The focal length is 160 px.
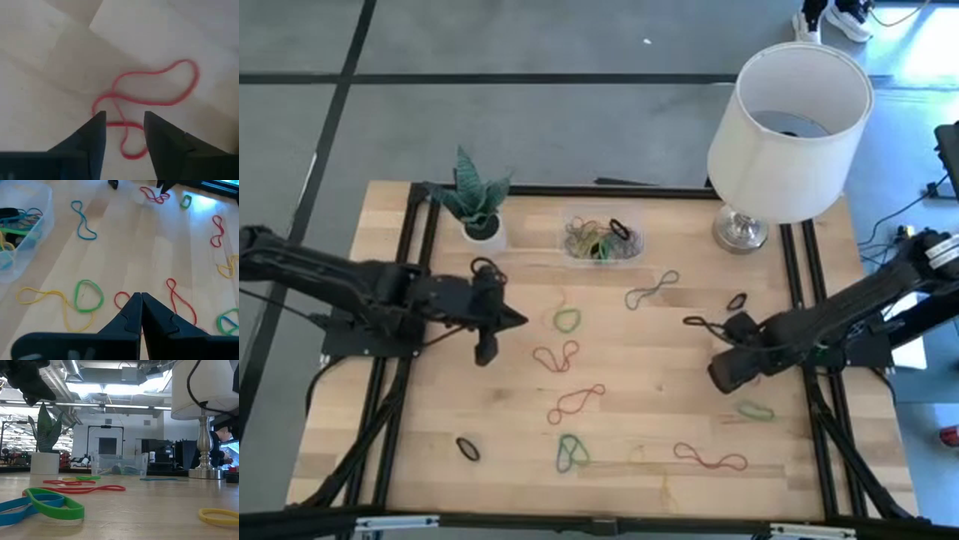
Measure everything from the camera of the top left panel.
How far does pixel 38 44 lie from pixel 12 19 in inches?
0.94

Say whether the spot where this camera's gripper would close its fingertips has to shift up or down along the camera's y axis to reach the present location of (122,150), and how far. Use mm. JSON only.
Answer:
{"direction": "down", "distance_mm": 36}

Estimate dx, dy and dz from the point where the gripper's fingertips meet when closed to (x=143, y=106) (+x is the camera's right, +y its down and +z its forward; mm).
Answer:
(16, -5, 29)

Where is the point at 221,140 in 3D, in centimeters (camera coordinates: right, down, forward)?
(9.5, 4.7, 15.6)

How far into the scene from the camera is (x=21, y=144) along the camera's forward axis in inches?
5.42

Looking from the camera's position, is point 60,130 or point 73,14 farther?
point 60,130

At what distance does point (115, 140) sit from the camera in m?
0.14

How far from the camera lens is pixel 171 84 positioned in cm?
13.6

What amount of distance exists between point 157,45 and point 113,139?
0.287 feet

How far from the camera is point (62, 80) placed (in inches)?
4.97

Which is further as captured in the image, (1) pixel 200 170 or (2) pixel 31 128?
(2) pixel 31 128

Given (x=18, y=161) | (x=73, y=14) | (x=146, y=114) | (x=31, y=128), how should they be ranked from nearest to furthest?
(x=18, y=161) < (x=146, y=114) < (x=73, y=14) < (x=31, y=128)

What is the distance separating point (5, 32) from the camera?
0.369 ft

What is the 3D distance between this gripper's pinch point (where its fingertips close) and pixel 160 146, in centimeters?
3.8

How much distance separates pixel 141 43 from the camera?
0.12 m

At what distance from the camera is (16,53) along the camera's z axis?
0.384 ft

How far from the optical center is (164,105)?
0.14 meters

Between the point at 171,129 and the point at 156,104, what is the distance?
0.198 ft

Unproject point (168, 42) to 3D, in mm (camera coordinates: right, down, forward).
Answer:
(38, -36, 126)

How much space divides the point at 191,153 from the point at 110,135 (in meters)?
0.10

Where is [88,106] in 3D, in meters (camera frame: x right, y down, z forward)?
(-0.026, 0.013, 0.134)

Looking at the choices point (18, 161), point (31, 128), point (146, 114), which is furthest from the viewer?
point (31, 128)

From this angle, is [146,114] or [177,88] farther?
[177,88]

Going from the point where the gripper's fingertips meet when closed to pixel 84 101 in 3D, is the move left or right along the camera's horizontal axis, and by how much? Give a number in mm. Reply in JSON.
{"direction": "left", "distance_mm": 33}

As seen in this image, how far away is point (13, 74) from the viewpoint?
0.397 ft

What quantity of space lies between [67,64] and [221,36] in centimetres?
12.1

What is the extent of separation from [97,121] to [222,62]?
116mm
